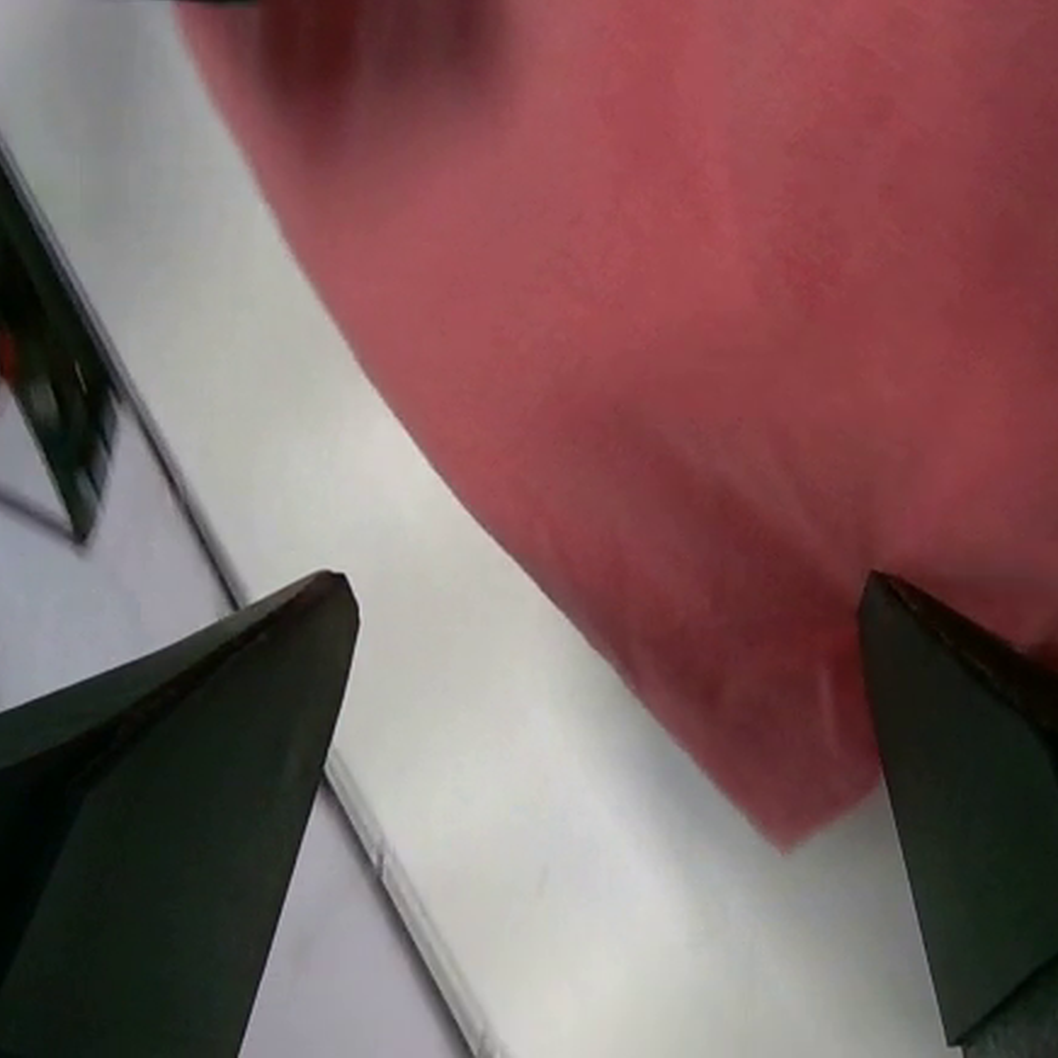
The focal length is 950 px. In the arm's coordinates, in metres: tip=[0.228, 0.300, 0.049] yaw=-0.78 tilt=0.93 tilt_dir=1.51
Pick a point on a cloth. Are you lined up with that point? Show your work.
Cloth: pixel (787, 243)
Where the gripper would land if lowered straight down: (735, 548)
Gap right in the image ≈ 0.009 m
Gap up in the image ≈ 0.054 m
Image right, in the arm's axes = (cos(yaw), sin(yaw)) = (cos(-0.78), sin(-0.78)) = (0.711, -0.703)
Image up, in the arm's axes = (-sin(yaw), cos(yaw)) = (0.703, 0.711)
Move = gap right × image right + gap up × image up = 0.009 × (0.711, -0.703) + 0.054 × (0.703, 0.711) = (0.044, 0.032) m
Goal = tip + move = (0.228, 0.300) + (0.044, 0.032) = (0.272, 0.332) m
Length of the move = √(0.044² + 0.032²) = 0.054 m
Lined up (within 0.02 m)? 0.054 ≥ 0.02, so no
